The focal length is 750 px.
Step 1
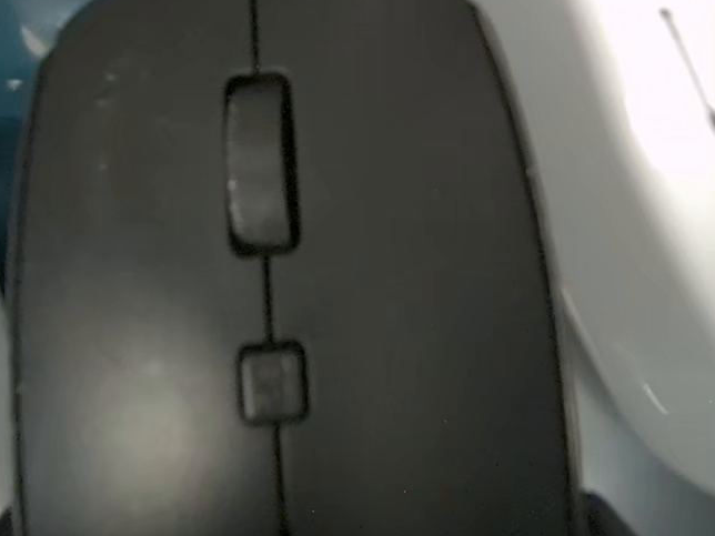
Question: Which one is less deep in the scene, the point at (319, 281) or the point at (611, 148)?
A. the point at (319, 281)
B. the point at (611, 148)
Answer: A. the point at (319, 281)

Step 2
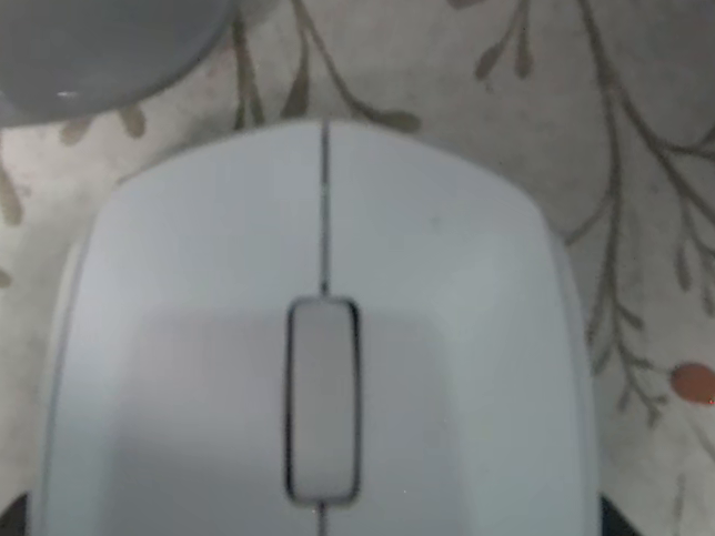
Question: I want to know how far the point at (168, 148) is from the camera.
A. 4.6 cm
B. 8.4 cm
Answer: B. 8.4 cm

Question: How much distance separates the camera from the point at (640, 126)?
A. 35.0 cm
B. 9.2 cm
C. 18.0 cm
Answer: B. 9.2 cm

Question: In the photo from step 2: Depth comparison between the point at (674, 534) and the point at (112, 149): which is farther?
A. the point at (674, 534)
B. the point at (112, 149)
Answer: A. the point at (674, 534)

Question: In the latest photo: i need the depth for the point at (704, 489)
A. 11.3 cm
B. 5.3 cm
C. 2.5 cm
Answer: A. 11.3 cm

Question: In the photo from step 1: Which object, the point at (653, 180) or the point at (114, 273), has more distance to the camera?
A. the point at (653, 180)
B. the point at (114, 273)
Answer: A. the point at (653, 180)

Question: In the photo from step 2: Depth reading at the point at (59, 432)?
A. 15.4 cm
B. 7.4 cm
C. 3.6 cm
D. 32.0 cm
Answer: B. 7.4 cm

